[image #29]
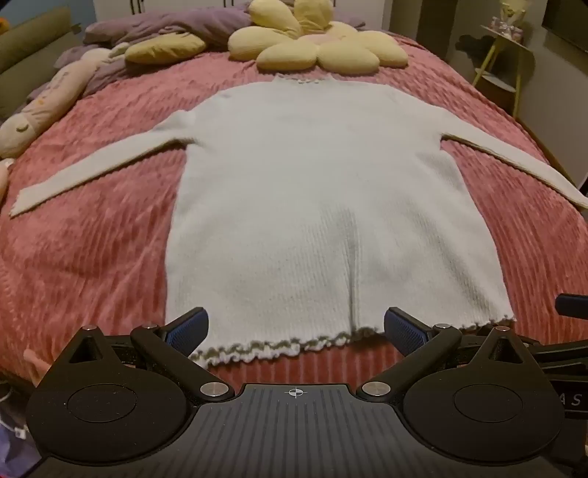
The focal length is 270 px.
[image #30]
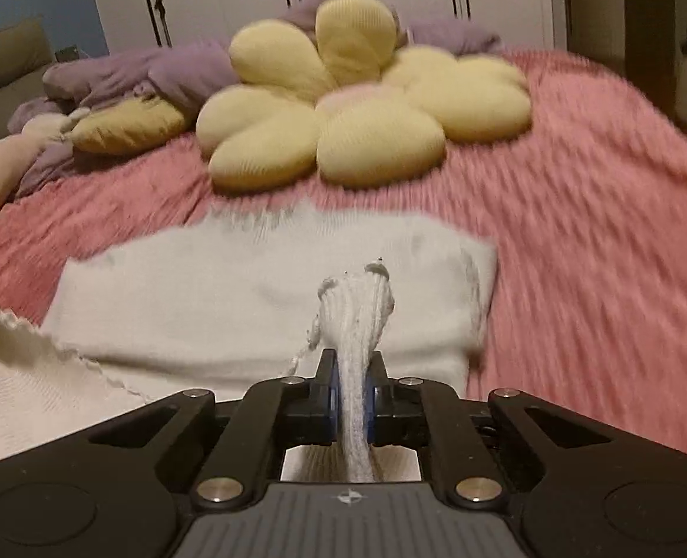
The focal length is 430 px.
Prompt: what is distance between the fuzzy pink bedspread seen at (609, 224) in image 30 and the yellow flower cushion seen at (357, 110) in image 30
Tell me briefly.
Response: That's roughly 332 mm.

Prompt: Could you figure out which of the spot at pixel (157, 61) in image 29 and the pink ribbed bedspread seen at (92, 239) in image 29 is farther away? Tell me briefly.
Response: The spot at pixel (157, 61) in image 29 lies farther out.

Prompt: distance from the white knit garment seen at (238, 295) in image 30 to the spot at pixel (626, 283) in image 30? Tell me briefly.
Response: The distance is about 313 mm.

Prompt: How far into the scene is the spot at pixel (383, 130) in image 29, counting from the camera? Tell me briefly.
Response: It's about 407 mm away.

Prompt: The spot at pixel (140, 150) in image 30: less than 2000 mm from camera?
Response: Yep

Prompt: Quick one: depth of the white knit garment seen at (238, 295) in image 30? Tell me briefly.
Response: Maybe 366 mm.

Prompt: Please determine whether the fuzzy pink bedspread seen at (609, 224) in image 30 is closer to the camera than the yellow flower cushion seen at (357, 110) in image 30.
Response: Yep

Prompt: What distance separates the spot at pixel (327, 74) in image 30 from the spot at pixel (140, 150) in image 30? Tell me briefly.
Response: About 416 mm.

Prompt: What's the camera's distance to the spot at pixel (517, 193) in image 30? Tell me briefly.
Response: Close to 403 mm.

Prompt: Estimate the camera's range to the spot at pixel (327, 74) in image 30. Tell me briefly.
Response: 701 mm, roughly.

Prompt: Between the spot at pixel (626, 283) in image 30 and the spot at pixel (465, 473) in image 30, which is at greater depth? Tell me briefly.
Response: That's the spot at pixel (626, 283) in image 30.

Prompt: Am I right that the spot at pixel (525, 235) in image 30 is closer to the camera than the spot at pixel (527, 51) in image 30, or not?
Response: Yep

